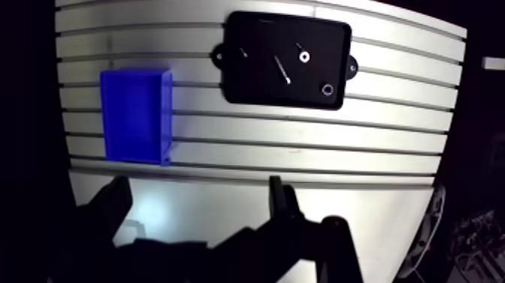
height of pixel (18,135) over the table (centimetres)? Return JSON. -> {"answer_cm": 10.4}
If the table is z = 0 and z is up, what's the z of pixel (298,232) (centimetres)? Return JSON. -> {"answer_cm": 38.1}
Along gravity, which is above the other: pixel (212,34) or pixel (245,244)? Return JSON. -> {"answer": "pixel (245,244)"}
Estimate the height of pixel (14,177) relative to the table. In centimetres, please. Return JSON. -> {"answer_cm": 13.7}
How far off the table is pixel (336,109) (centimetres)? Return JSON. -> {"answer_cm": 1.9}
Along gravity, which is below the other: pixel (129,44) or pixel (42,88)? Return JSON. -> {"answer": "pixel (129,44)"}
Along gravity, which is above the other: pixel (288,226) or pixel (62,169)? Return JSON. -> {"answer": "pixel (288,226)"}
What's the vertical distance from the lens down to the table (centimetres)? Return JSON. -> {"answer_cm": 47.7}
